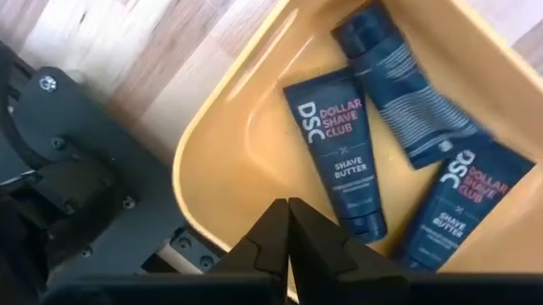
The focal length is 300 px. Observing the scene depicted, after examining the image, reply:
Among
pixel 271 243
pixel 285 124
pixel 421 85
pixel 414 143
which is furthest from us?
pixel 285 124

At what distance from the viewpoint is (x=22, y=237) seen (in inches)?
5.15

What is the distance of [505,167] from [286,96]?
133 mm

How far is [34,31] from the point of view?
193 millimetres

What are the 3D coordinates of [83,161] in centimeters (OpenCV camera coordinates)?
(-11.5, 0.5, 18.1)

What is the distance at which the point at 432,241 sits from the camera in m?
0.190

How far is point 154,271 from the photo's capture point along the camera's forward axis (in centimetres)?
22.6

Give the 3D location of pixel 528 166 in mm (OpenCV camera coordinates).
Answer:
(151, 8, 181)

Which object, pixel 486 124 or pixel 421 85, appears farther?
pixel 486 124

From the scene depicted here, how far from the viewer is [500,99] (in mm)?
165

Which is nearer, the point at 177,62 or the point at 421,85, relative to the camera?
the point at 421,85

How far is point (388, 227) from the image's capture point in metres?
0.208

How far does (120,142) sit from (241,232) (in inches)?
3.86

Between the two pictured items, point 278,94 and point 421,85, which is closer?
point 421,85

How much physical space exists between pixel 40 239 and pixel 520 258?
257 mm

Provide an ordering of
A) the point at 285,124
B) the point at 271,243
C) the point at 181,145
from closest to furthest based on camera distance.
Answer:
the point at 271,243, the point at 181,145, the point at 285,124

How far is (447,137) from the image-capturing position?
171mm

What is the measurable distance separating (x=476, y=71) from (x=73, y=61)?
9.51 inches

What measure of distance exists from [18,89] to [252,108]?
0.147 m

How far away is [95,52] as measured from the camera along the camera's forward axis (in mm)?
194

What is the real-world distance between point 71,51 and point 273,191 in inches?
6.39

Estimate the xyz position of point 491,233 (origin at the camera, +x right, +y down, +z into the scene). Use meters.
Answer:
(0.143, 0.053, 0.200)

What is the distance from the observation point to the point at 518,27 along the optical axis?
0.582 feet
